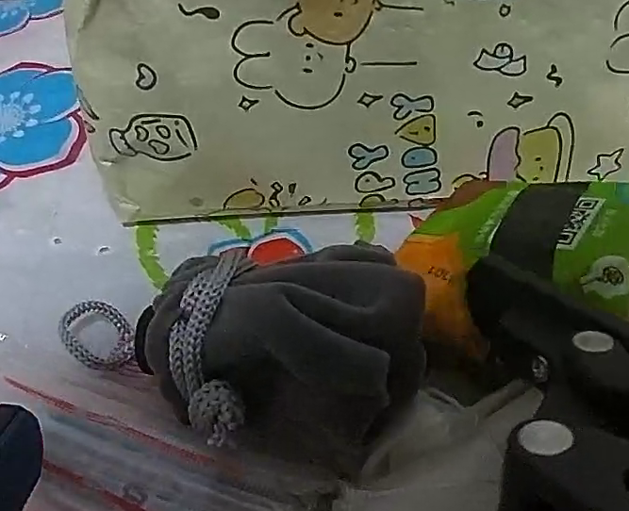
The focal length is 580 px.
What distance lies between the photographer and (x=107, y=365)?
0.478 feet

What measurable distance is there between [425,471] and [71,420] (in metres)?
0.074

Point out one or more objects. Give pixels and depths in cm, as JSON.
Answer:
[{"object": "grey drawstring pouch", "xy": [299, 333], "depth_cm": 10.4}]

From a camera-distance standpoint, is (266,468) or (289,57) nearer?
(266,468)

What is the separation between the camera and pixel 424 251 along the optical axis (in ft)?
0.494

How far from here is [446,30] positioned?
0.132m

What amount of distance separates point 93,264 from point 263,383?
0.087m

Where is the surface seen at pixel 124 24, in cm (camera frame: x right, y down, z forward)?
(-4.2, -5.1, 11.7)

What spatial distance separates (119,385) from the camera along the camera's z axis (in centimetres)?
14.3

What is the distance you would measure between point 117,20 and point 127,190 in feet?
0.197

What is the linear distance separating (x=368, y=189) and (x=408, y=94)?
0.036m

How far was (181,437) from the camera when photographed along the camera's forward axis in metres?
0.112

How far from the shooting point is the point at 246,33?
4.96 inches

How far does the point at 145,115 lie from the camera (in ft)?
0.453

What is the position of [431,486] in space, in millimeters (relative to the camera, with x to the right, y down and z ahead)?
(24, 46, 109)

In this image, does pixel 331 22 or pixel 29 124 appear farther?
pixel 29 124

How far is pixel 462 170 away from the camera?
17.3 cm
